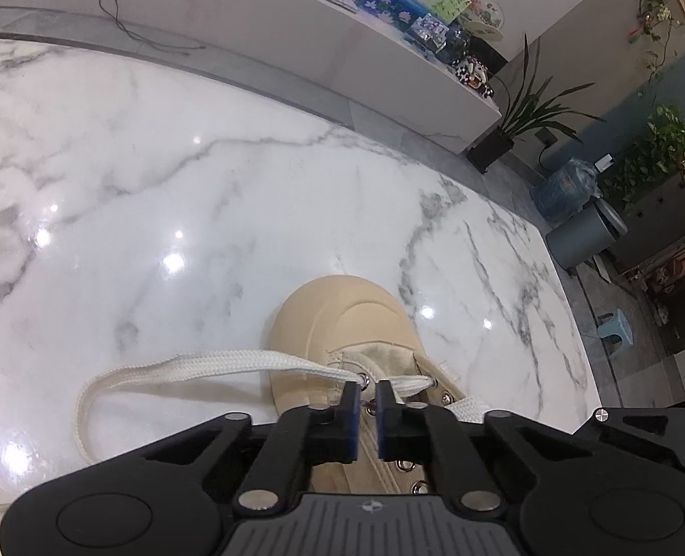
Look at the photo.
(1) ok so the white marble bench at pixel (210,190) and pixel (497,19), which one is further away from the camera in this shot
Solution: pixel (497,19)
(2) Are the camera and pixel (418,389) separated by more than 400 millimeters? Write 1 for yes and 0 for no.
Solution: 0
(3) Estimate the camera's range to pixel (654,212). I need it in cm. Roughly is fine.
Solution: ~206 centimeters
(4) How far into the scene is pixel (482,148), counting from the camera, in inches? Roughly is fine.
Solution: ~66 inches
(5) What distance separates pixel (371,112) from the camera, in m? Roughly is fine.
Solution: ~1.40 meters
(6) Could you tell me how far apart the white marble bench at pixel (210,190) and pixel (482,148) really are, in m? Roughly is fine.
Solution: ~1.69 meters
